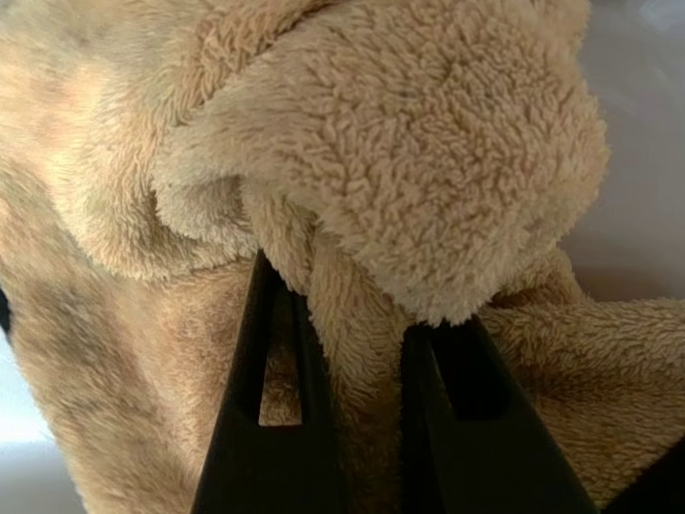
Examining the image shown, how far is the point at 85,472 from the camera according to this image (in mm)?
134

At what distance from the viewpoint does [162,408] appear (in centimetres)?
13.2

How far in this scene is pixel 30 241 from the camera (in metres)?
0.129

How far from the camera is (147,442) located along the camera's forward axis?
13.4cm

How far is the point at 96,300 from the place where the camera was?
132 millimetres

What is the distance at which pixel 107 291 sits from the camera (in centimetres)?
13.1

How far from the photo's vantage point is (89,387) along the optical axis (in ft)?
0.442

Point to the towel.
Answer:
(300,156)
